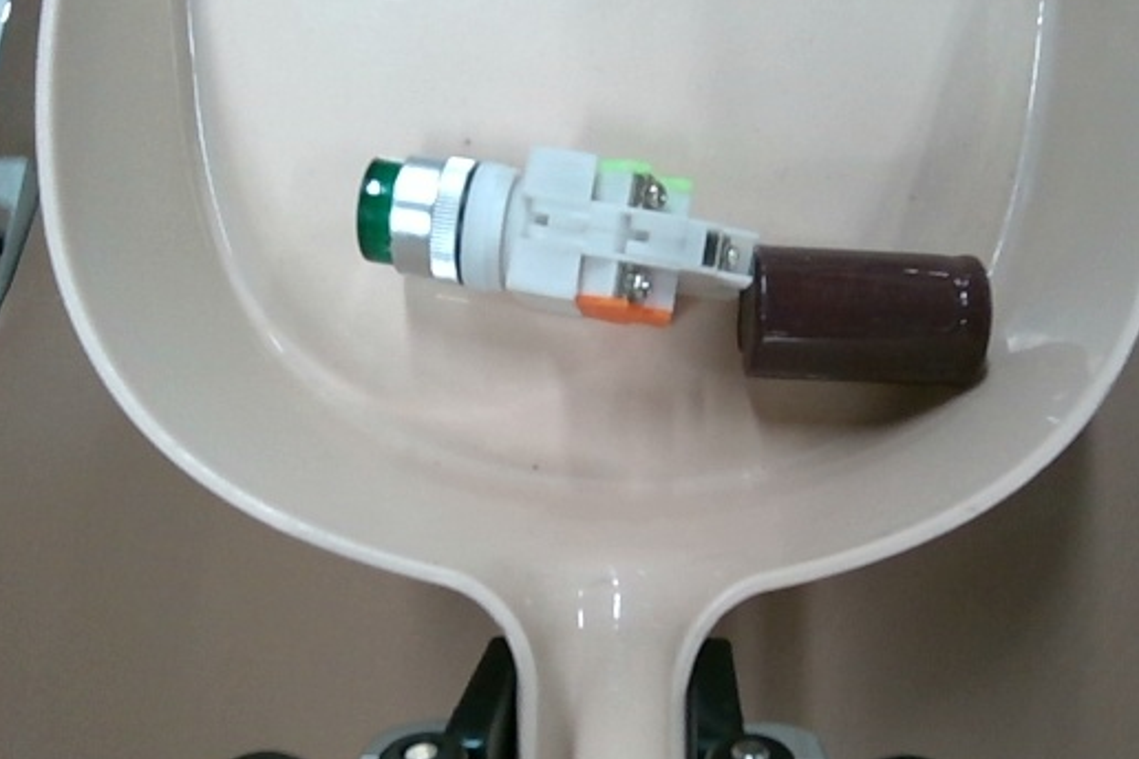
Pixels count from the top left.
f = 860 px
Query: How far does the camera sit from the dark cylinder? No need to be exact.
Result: About 195mm
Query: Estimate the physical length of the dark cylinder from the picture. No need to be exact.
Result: About 57mm
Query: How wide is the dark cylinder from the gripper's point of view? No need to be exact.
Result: About 30mm
